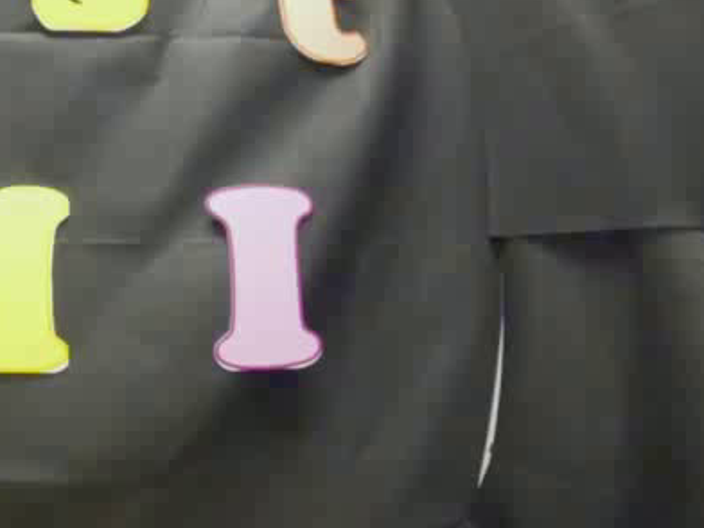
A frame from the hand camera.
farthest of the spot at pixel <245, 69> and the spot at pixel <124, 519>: the spot at pixel <245, 69>
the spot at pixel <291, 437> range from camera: 0.852m
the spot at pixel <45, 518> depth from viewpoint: 0.657m
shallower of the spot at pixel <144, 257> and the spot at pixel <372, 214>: the spot at pixel <144, 257>
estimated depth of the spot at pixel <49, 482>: 0.667m
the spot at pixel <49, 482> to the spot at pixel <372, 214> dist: 0.697m
